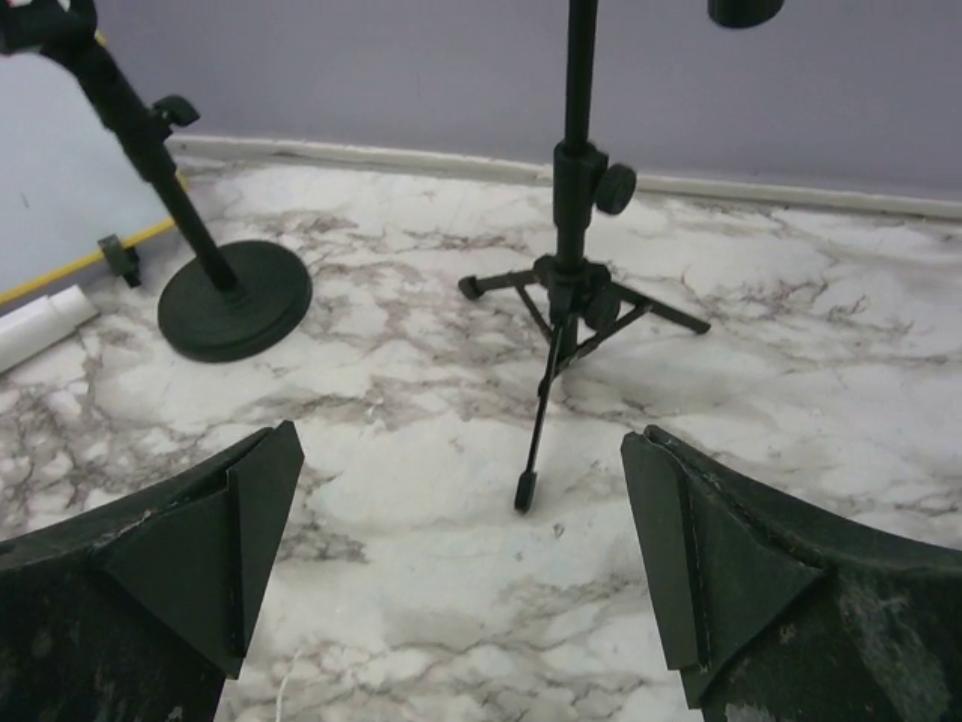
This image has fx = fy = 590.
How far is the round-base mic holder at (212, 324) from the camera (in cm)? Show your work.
Actual span ≈ 10.9 cm
Edge pixels: (164, 335), (305, 268)
Span in the image = sqrt((305 - 164)^2 + (335 - 268)^2) = 156 px
Depth = focal length * actual span / span in the image = 590 * 10.9 / 156 = 41.2 cm
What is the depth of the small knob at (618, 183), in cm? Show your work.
Actual span ≈ 2.0 cm
Edge pixels: (604, 213), (626, 167)
Span in the image = sqrt((626 - 604)^2 + (213 - 167)^2) = 51 px
Depth = focal length * actual span / span in the image = 590 * 2.0 / 51 = 23.1 cm
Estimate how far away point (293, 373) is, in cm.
39.8
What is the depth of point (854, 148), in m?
0.438
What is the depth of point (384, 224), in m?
0.480
